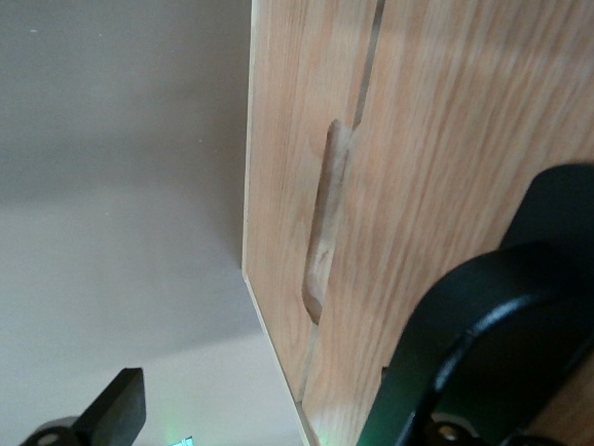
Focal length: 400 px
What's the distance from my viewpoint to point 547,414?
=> Roughly 10.3 cm
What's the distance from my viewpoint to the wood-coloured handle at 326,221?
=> Roughly 21.6 cm
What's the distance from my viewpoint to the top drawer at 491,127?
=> Roughly 11.0 cm
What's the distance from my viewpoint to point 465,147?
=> Roughly 12.0 cm
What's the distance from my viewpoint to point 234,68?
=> Roughly 30.0 cm
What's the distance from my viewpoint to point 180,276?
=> Roughly 39.7 cm
